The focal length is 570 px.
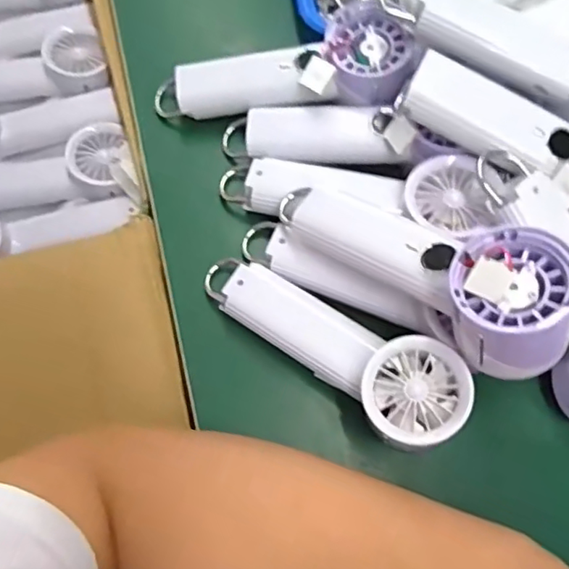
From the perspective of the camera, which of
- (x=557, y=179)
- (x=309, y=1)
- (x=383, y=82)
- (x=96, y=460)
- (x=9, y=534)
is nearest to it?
(x=9, y=534)

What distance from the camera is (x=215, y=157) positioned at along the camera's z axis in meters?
0.454

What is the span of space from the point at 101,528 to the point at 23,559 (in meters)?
0.065

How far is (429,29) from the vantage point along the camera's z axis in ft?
1.311

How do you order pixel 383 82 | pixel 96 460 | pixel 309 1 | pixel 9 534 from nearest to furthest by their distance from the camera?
pixel 9 534, pixel 96 460, pixel 383 82, pixel 309 1

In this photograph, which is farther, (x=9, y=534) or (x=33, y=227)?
(x=33, y=227)

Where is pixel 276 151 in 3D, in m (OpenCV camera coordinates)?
(-0.006, -0.095, 0.428)

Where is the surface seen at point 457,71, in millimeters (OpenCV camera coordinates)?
(106, -129, 367)

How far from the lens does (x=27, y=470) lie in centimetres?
29.6

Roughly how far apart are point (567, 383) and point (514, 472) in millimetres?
71

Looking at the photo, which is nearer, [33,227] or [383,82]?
[383,82]

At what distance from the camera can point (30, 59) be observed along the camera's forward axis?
0.561m

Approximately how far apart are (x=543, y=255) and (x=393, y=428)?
0.124 meters

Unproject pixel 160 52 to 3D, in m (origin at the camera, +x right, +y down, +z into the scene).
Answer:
(-0.105, -0.194, 0.505)

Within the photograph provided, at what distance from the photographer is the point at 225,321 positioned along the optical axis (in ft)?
1.311

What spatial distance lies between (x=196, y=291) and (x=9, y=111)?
270 millimetres

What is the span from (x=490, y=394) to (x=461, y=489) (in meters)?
0.068

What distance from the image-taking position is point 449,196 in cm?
37.9

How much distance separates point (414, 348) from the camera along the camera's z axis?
34.0cm

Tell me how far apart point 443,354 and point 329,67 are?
0.217 m

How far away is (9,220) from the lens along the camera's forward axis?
0.493 metres

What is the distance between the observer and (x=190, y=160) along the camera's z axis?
0.456 m

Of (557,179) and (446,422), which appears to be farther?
(557,179)
